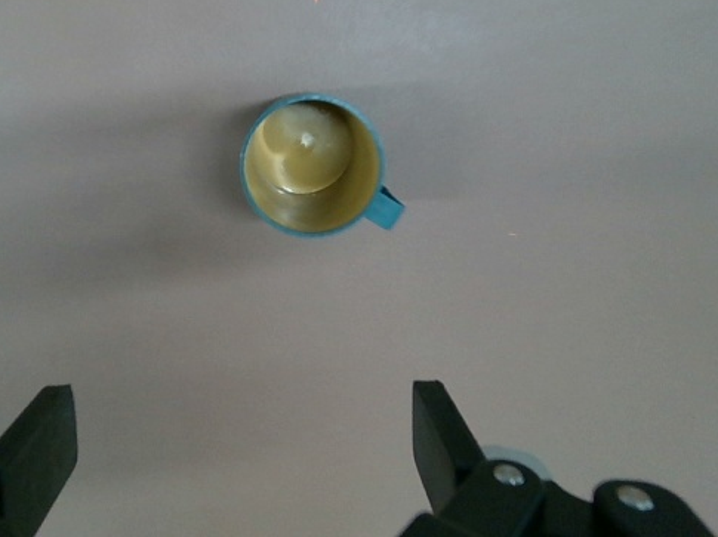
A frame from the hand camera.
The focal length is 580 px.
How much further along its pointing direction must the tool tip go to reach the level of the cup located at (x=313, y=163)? Estimated 9.9 inches.
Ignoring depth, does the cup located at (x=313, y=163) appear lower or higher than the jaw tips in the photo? The cup located at (x=313, y=163) is higher in the photo.
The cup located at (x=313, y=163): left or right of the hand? From what I can see, right.
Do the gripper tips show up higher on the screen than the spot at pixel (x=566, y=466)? Yes.
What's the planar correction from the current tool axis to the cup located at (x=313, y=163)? You'd move 1.4 inches right and 1.8 inches up.
